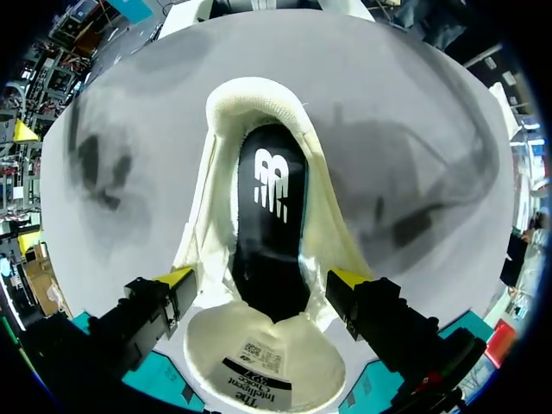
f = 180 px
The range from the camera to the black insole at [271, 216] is 0.153 metres.
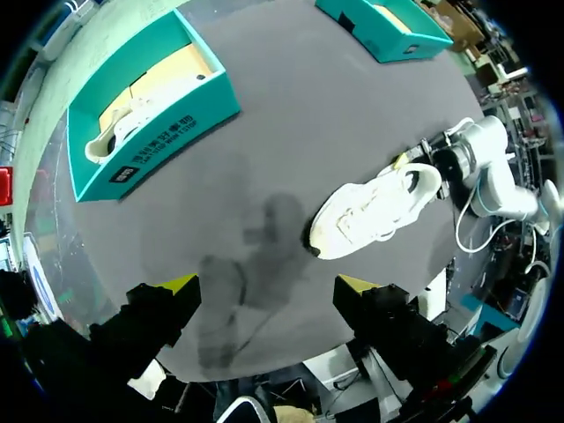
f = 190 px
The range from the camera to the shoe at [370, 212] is 0.277 metres.
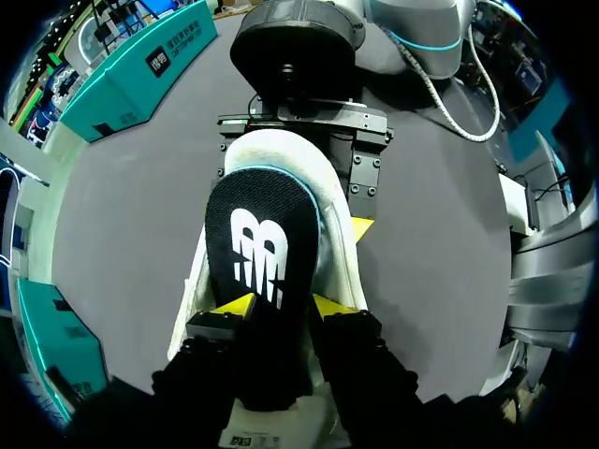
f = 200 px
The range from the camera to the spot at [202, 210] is 0.199 metres.
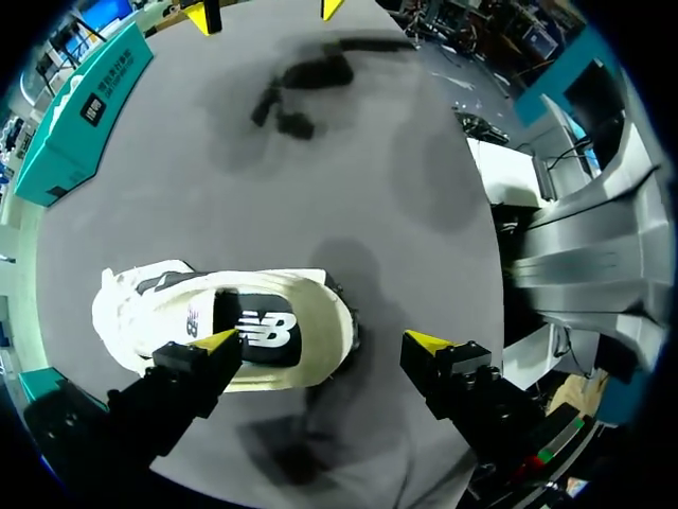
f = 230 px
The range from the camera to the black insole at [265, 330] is 0.166 metres.
